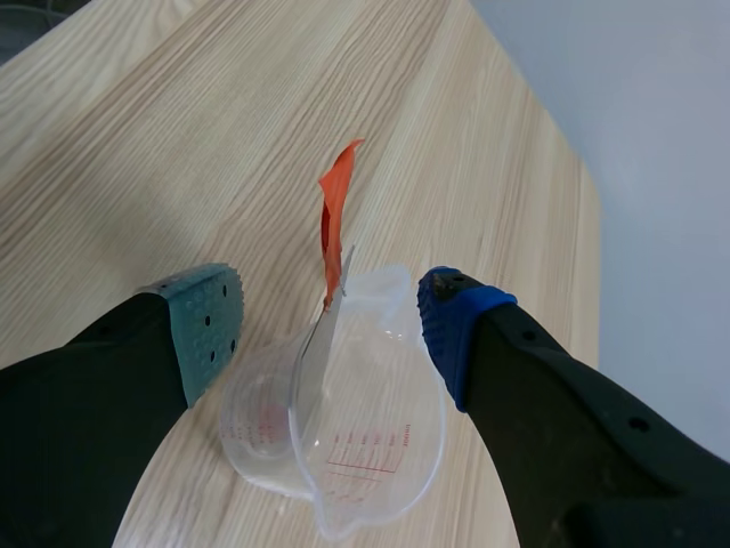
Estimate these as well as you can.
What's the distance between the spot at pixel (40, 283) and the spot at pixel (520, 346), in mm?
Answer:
Approximately 207 mm.
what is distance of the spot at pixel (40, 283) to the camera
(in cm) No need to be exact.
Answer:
Approximately 20 cm.
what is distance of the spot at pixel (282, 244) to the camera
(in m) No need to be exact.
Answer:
Approximately 0.29 m.
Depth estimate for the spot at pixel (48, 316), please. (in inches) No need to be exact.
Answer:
Approximately 8 in.
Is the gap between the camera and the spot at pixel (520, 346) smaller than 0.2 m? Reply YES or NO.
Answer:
YES.
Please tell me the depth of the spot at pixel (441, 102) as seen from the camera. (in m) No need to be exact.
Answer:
Approximately 0.46 m.
